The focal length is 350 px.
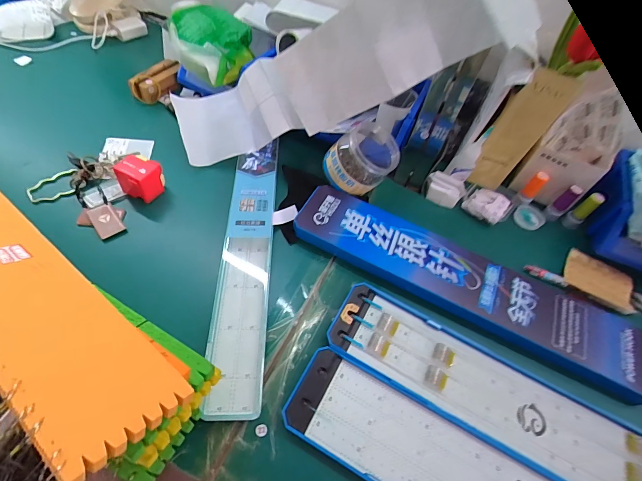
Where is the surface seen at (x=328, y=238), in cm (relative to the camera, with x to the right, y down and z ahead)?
(1.0, -0.3, 44.1)

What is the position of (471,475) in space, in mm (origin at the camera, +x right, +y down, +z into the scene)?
(140, 219, 326)

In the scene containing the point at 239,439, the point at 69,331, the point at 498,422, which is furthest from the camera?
the point at 498,422

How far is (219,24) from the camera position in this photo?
558mm

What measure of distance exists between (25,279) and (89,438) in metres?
0.151

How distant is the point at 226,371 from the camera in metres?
0.352

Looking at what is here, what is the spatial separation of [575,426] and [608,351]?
10.2 centimetres

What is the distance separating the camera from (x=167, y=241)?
44.3 centimetres

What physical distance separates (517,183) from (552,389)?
0.316 meters

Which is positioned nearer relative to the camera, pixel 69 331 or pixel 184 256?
pixel 69 331

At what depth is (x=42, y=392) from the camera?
21.1 centimetres

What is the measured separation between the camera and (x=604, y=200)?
20.23 inches

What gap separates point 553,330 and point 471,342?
0.334ft

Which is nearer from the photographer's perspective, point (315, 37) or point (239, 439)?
point (239, 439)

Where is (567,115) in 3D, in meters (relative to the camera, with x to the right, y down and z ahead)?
(0.371, -0.188, 0.528)

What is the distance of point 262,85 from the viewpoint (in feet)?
1.617

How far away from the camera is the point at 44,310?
0.852 feet

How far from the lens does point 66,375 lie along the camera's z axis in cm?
22.5

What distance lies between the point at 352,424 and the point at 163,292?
0.792 ft

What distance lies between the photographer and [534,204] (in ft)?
1.847

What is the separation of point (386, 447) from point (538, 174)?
45.8 cm

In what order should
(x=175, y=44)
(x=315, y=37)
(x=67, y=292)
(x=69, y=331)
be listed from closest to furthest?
(x=69, y=331) < (x=67, y=292) < (x=315, y=37) < (x=175, y=44)

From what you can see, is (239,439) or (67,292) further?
(239,439)
